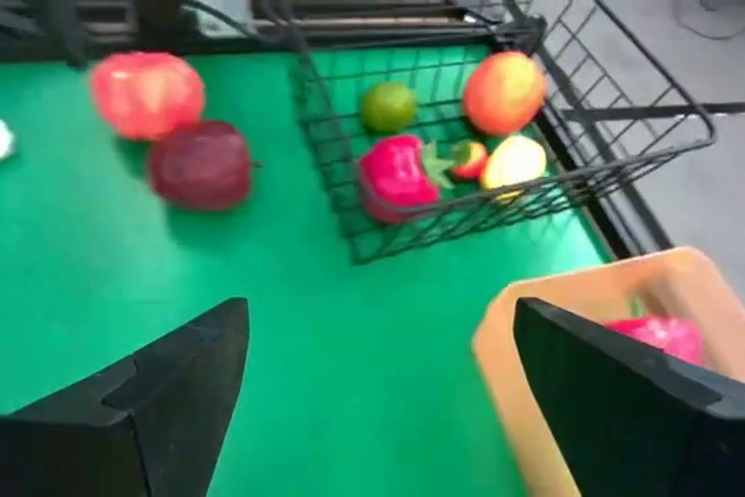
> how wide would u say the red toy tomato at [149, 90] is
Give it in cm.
8.1cm
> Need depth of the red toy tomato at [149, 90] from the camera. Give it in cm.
33.3cm
